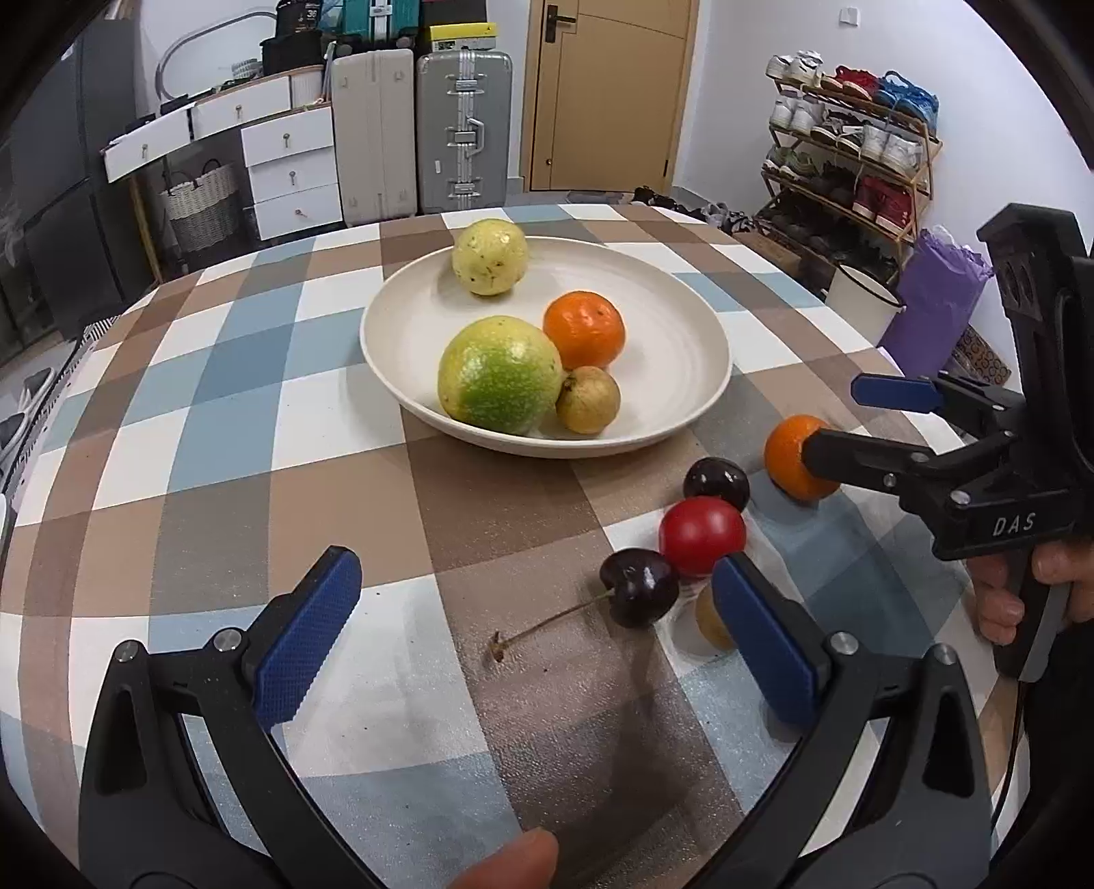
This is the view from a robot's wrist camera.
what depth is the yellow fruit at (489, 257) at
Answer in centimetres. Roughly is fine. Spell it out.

twenty-seven centimetres

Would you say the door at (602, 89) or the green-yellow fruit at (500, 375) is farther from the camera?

the door

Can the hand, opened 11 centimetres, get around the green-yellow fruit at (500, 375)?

yep

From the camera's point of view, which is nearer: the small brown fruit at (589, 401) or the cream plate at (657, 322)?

the small brown fruit

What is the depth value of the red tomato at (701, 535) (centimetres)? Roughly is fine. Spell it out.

fifteen centimetres

